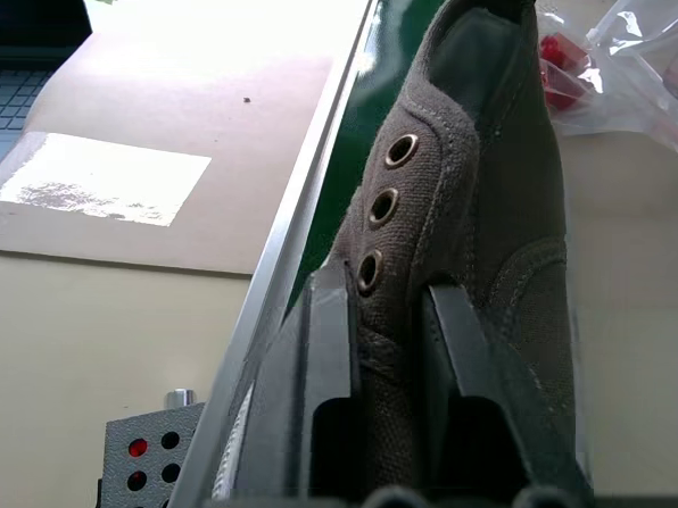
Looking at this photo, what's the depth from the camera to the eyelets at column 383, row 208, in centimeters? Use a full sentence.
The camera is separated from the eyelets at column 383, row 208 by 8.9cm.
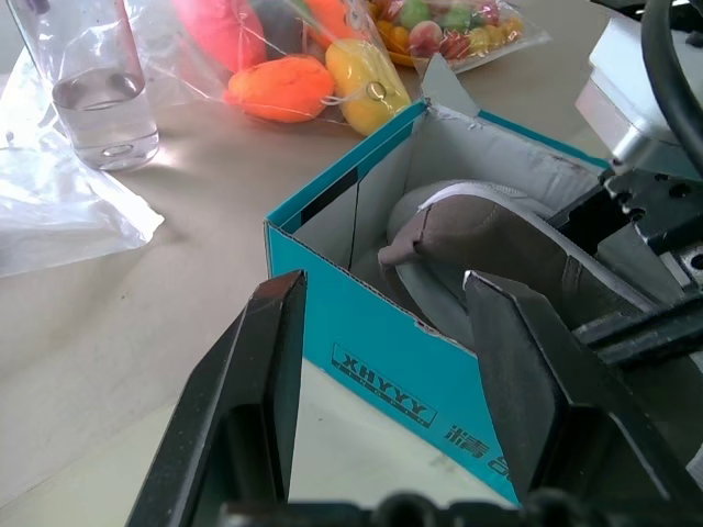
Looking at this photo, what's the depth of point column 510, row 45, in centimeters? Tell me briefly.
The camera is separated from point column 510, row 45 by 42.2cm.
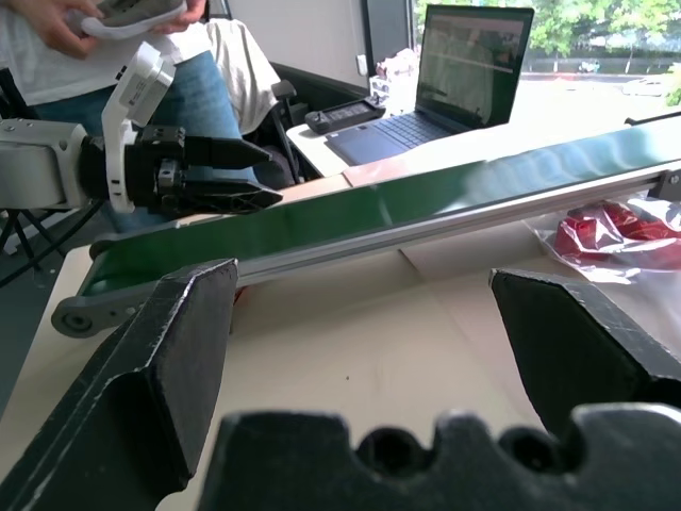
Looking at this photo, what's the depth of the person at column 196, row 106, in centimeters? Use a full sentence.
The camera is separated from the person at column 196, row 106 by 69.7cm.
